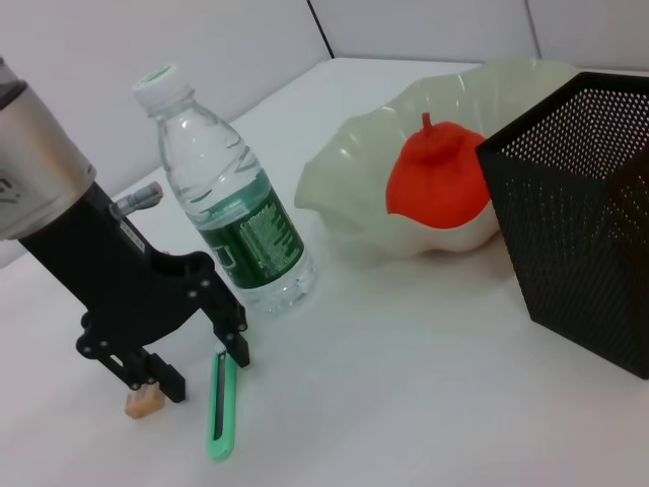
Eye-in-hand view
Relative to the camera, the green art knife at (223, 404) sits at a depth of 378 millimeters.
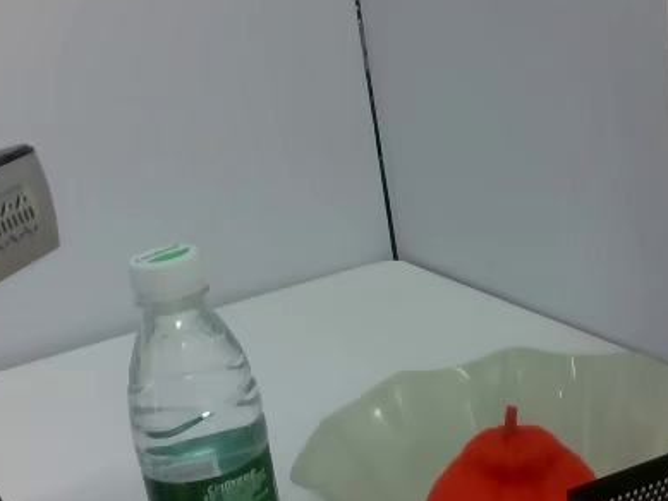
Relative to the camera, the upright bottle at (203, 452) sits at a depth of 453 millimeters.
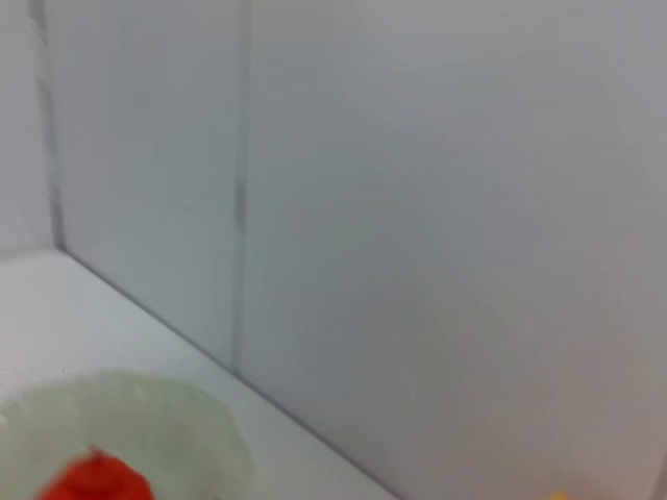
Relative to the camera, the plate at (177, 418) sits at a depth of 546 millimeters.
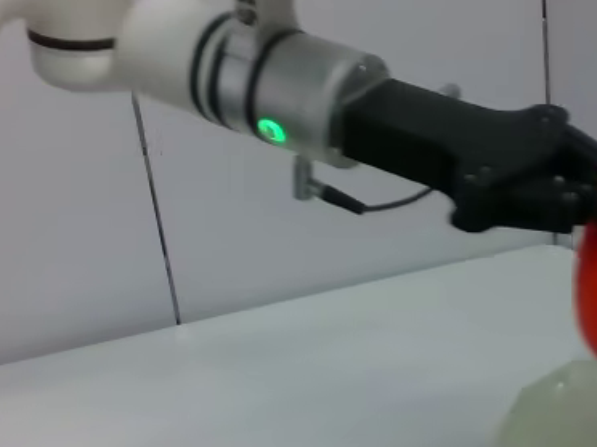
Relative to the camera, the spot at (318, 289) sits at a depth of 962 millimeters.
